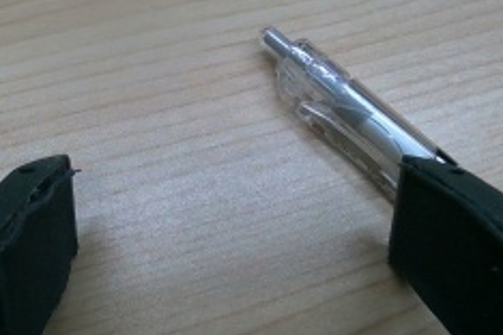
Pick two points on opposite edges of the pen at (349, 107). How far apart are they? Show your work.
True size ≈ 1.6 cm
Opposite edges: (323, 138), (367, 88)
Apparent size = √((367 − 323)² + (138 − 88)²) = 67 px
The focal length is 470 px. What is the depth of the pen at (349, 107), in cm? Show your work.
Distance from the camera = focal length × true size ÷ apparent size = 470 × 1.6 ÷ 67 = 11.2 cm
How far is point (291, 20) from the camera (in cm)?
14.0
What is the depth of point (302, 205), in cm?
11.1
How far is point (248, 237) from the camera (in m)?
0.107
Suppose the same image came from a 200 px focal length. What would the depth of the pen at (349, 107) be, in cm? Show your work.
Distance from the camera = focal length × true size ÷ apparent size = 200 × 1.6 ÷ 67 = 4.8 cm
